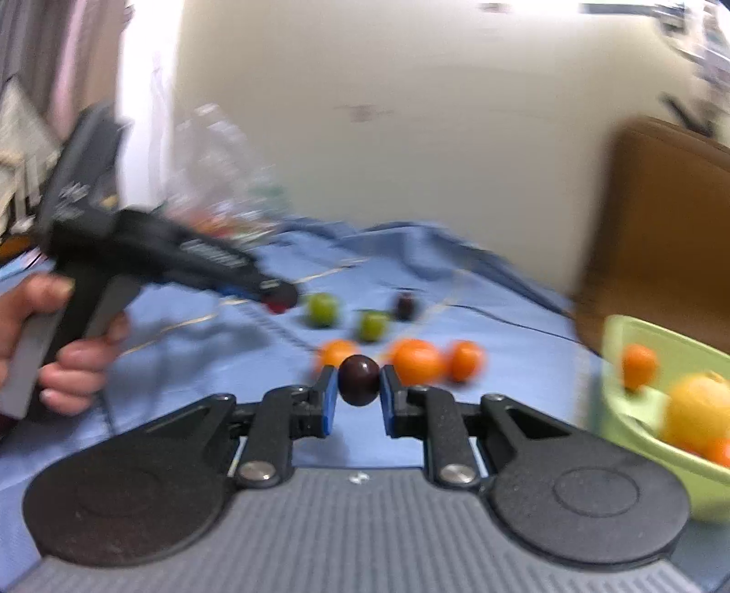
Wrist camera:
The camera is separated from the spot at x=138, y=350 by 24.0 centimetres.
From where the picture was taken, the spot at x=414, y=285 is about 41.6 centimetres away.
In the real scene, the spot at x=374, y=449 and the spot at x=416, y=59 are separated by 48.0 centimetres, point to point.
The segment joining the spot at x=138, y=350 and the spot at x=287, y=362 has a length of 13.2 centimetres.
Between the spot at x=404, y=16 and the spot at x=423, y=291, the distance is 40.6 centimetres.
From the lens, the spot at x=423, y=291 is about 39.7 centimetres away.
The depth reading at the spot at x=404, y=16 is 37.5 centimetres.
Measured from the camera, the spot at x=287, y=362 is 24.9 centimetres away.
